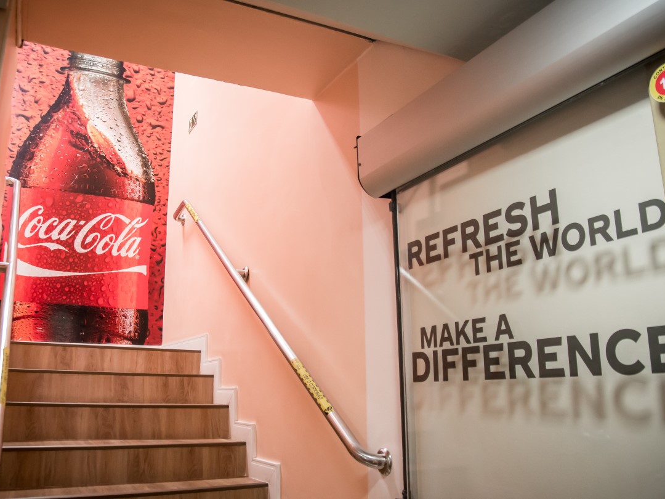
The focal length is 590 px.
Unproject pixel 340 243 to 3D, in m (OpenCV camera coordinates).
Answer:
(0.03, -0.03, 2.29)

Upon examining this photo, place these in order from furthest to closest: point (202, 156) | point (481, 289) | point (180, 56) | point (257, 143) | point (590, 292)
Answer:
point (202, 156) → point (257, 143) → point (180, 56) → point (481, 289) → point (590, 292)

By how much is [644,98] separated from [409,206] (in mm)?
787

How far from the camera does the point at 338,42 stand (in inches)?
84.7

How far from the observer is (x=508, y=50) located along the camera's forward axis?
57.6 inches

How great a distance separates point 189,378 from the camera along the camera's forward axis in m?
3.24

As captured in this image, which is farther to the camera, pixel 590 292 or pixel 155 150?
pixel 155 150

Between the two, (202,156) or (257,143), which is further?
(202,156)

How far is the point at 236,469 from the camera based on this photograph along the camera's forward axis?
9.00 ft

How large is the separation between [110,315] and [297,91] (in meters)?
2.56

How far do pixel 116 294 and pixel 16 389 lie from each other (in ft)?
5.25

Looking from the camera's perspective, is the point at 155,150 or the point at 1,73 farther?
the point at 155,150

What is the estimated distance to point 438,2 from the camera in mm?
1548

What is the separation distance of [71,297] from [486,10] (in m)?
3.60

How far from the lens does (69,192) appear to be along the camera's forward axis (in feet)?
14.1

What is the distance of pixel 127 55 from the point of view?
217 centimetres

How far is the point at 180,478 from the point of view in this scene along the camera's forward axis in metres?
2.56

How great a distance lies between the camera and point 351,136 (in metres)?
2.29

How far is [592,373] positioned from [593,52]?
2.24 ft

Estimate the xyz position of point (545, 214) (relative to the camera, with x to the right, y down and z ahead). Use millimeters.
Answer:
(513, -84, 1463)

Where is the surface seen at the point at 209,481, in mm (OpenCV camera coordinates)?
(-540, 1013, 2576)

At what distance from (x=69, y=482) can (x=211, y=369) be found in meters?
1.16

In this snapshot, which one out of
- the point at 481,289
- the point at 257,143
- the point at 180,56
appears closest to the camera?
the point at 481,289
